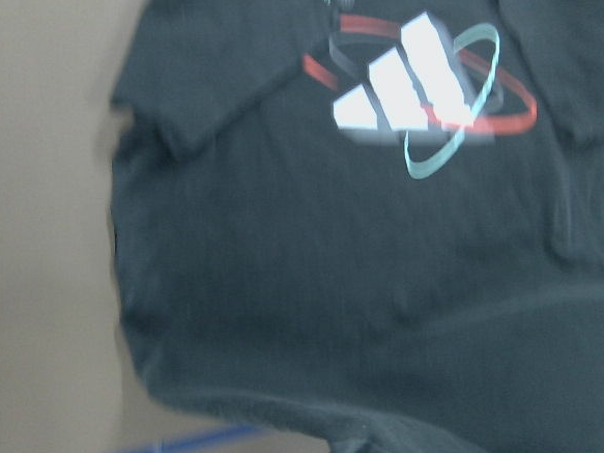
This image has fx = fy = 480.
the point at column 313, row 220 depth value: 41 centimeters
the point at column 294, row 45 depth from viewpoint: 39 centimeters
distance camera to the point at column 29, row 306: 33 centimeters
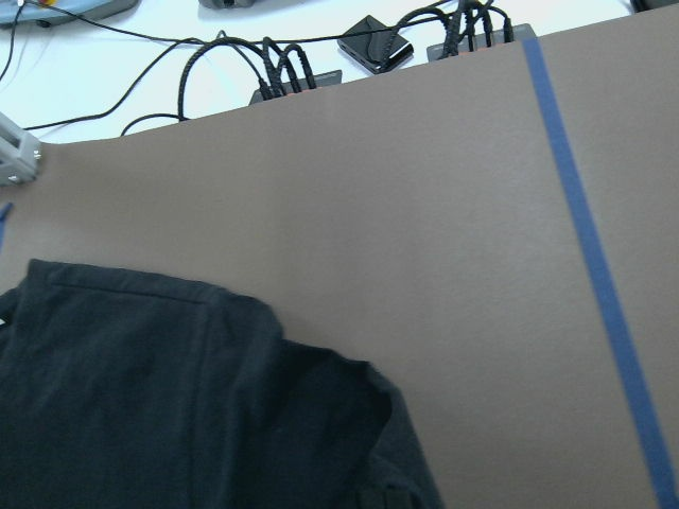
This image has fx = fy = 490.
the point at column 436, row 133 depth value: 31 centimeters
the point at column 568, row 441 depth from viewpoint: 22 centimeters
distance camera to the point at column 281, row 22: 56 centimeters
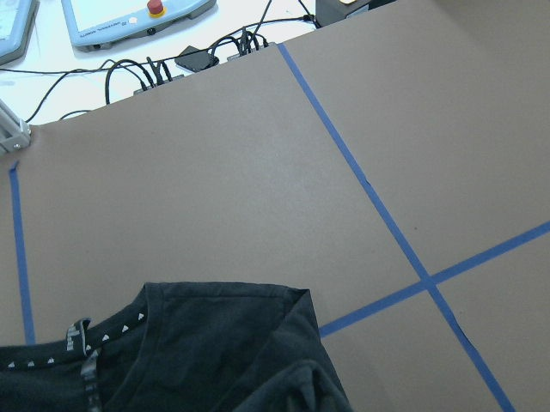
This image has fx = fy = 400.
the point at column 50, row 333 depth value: 41 centimeters
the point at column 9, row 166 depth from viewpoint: 52 centimeters
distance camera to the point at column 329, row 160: 48 centimeters
